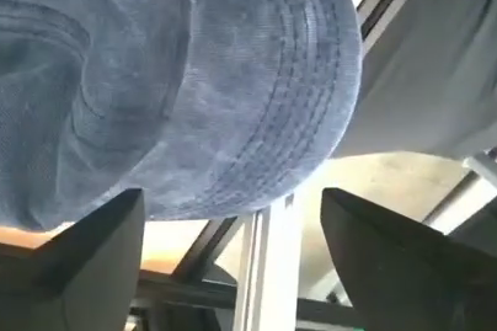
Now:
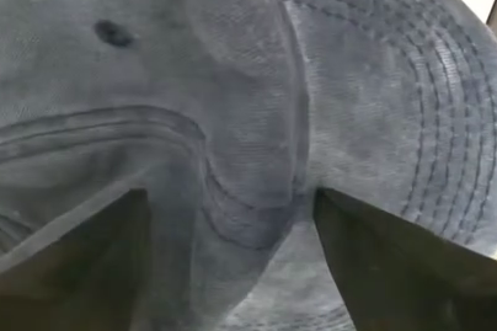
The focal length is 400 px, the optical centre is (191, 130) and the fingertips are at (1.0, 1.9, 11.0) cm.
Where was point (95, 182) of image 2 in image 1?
out of view
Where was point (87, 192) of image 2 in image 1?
out of view
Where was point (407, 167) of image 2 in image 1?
[260, 106]
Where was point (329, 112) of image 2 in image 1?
[205, 50]
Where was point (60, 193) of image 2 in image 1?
out of view
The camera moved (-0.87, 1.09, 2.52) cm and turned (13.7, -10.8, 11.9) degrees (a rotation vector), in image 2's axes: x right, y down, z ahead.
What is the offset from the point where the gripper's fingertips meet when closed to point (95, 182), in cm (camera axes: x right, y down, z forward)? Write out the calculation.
Same point in image 1: out of view, so can't triangulate
Depth ~ 11.4 cm
Right of the camera = (x - centre x) * depth / focal length = (95 - 191) * 11.4 / 400 = -2.7 cm
Down from the camera = (y - centre y) * depth / focal length = (182 - 130) * 11.4 / 400 = 1.5 cm
Offset = (right, down, depth) - fingertips = (-2.7, 1.5, 11.4) - (1.0, 1.9, 11.0) = (-3.7, -0.4, 0.4) cm
Between the fingers? maybe
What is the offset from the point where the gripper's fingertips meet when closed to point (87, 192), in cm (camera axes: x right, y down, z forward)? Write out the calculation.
Same point in image 1: out of view, so can't triangulate
Depth ~ 11.5 cm
Right of the camera = (x - centre x) * depth / focal length = (87 - 191) * 11.5 / 400 = -3.0 cm
Down from the camera = (y - centre y) * depth / focal length = (192 - 130) * 11.5 / 400 = 1.8 cm
Offset = (right, down, depth) - fingertips = (-3.0, 1.8, 11.5) - (1.0, 1.9, 11.0) = (-4.0, -0.1, 0.5) cm
Between the fingers? maybe
